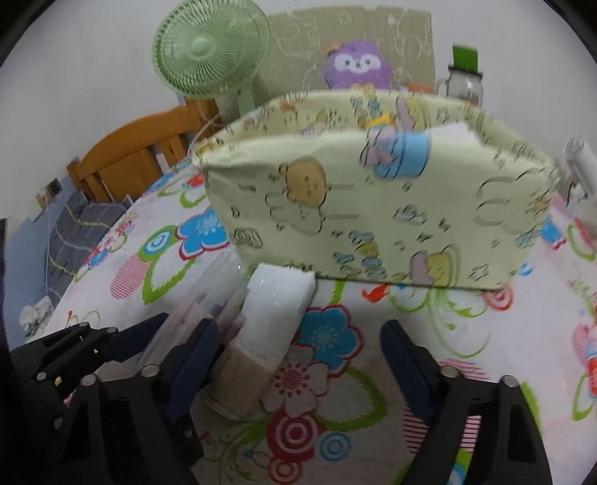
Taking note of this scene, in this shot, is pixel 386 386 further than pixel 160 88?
No

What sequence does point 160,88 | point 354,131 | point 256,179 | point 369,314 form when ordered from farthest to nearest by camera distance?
point 160,88, point 369,314, point 256,179, point 354,131

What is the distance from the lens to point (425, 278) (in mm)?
128

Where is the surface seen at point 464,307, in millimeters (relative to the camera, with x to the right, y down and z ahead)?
(109, 40, 123)

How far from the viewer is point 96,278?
21.2 cm

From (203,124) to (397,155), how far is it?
62.8cm

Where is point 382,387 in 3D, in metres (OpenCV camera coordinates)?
(0.044, 0.075, 0.102)

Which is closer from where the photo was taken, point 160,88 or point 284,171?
point 284,171

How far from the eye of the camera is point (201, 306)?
0.128 meters

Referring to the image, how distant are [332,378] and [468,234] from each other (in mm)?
104

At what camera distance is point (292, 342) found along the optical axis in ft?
0.430

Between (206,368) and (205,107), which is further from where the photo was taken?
(205,107)

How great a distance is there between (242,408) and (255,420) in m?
0.011

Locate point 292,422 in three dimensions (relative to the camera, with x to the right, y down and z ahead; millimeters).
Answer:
(-3, 92, 96)

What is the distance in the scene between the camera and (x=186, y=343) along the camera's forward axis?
0.085 m

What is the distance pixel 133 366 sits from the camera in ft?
0.419

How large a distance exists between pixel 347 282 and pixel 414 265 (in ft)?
0.157

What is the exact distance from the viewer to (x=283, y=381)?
0.114 metres

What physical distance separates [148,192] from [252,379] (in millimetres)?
385

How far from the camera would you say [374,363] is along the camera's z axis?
11.3 cm

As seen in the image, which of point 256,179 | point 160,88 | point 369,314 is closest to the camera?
point 256,179

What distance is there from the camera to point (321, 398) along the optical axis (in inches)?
4.10

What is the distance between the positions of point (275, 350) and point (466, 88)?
1.642 feet
